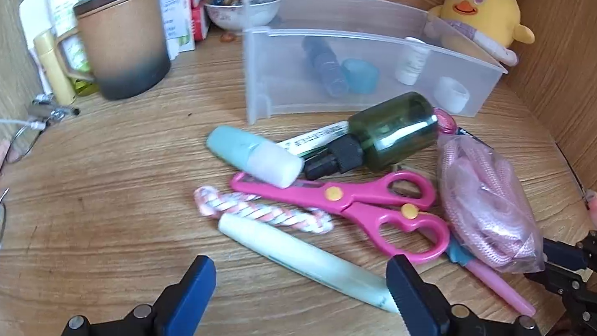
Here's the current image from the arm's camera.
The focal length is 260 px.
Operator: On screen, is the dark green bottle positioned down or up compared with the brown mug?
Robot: down
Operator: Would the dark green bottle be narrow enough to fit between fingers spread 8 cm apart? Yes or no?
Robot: yes
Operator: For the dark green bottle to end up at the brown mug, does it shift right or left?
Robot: left
